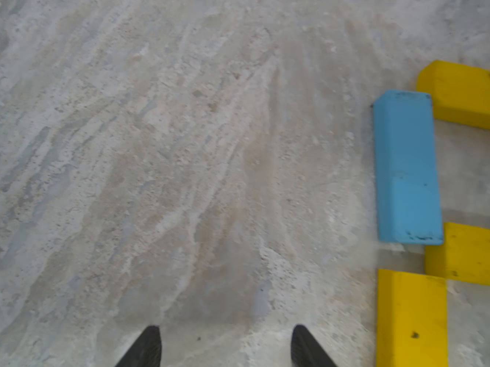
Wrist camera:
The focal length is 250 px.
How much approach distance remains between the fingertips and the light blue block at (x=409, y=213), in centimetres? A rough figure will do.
6
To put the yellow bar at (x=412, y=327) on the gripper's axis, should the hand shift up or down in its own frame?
down
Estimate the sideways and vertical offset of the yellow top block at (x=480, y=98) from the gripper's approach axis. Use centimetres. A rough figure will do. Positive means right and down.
(16, -7)
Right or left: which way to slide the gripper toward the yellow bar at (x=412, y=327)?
right
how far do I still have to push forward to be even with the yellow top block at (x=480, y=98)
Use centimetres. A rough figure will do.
10
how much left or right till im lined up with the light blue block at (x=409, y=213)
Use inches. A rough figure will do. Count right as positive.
4
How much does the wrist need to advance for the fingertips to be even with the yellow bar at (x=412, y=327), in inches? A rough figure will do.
1
